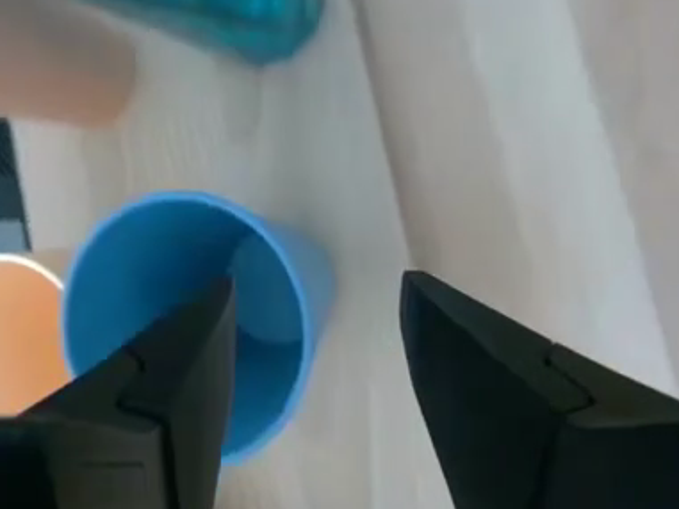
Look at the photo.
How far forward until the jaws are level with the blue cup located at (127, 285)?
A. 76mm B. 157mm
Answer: A.
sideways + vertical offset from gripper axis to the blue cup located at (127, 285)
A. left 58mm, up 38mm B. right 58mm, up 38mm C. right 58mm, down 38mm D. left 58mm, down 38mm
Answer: D.
